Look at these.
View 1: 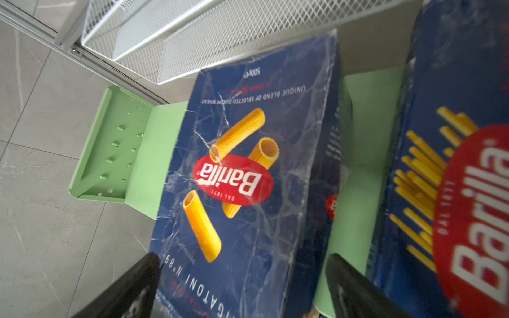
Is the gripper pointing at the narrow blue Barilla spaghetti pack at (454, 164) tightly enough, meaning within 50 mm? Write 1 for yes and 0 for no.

0

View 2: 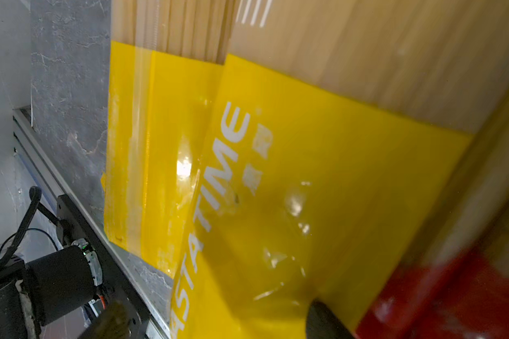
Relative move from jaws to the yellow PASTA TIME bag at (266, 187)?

right 15 mm, up 39 mm and forward 15 mm

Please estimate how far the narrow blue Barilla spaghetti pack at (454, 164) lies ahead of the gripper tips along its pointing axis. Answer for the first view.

18 mm

